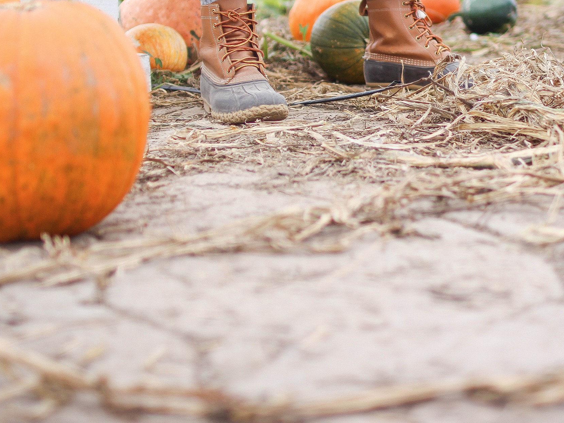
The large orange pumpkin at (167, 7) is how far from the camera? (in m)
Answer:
2.492
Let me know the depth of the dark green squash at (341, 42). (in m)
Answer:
2.311
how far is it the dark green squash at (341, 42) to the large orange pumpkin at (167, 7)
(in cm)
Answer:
47.3
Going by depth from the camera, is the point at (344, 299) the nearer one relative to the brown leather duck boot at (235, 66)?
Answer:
Yes.
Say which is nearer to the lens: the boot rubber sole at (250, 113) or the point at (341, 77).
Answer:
boot rubber sole at (250, 113)
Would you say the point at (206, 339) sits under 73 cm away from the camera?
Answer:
No.
